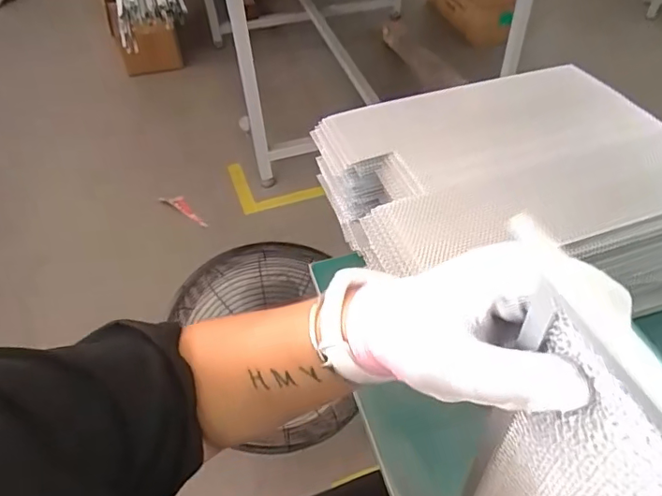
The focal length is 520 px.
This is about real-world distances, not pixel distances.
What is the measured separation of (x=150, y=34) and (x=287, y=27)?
0.610 metres

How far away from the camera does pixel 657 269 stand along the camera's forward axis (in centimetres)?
50.3

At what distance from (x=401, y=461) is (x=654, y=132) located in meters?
0.476

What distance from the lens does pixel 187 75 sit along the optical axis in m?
2.319

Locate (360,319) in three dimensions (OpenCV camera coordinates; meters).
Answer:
(0.016, 0.039, 0.285)

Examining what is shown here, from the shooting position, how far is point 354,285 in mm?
302

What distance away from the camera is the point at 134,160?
1754 millimetres

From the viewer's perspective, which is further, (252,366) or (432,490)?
(432,490)

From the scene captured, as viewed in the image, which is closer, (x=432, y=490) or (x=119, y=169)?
(x=432, y=490)

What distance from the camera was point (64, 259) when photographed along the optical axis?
176.8 centimetres

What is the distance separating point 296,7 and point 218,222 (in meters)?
1.236

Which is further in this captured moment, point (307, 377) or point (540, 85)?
point (540, 85)

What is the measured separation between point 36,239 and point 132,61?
43.48 inches

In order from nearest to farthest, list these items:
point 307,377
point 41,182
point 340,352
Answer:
point 340,352
point 307,377
point 41,182

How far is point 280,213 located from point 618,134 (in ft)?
4.450

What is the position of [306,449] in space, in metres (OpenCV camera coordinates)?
(-0.052, 0.441, 1.148)

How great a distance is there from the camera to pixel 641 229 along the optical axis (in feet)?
1.498

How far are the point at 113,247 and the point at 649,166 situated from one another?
166.6 cm

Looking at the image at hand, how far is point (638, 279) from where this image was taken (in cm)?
50.6

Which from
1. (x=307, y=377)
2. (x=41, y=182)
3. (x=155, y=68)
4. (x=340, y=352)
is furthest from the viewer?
(x=155, y=68)

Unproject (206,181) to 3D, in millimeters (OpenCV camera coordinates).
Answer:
(-414, -224, 1784)

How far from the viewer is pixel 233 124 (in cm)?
188.0

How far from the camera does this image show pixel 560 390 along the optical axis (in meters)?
0.191
